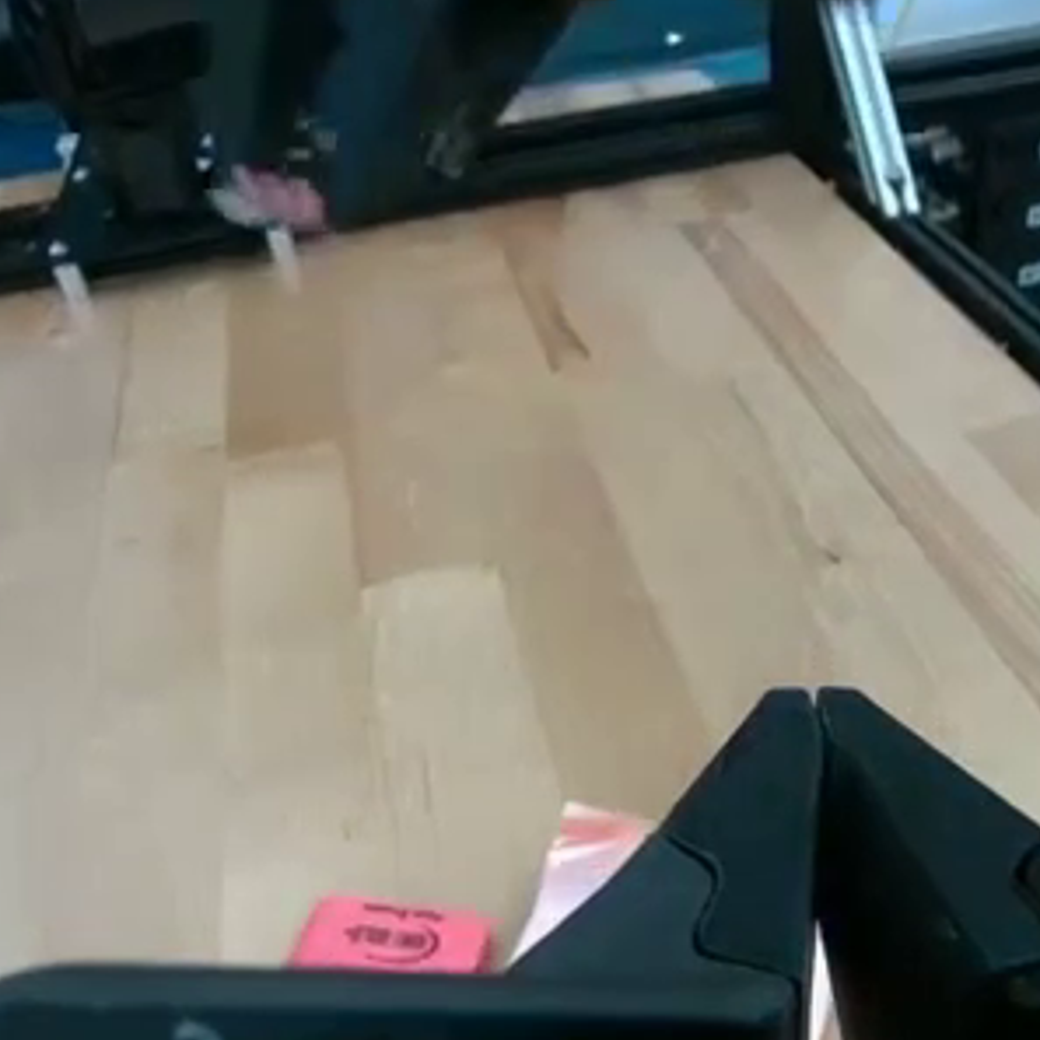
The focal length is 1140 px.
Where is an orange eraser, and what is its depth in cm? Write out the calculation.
Position in the image: (365, 936)
Opposite edges: (304, 931), (489, 939)
Size in pixels = sqrt((489 - 304)**2 + (939 - 931)**2) = 185 px
True size ~ 4.9 cm
Distance from the camera = focal length * true size / size in pixels = 1140 * 4.9 / 185 = 30.2 cm
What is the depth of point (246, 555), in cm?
41.7
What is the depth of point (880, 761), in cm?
8.7
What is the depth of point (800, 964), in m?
0.06
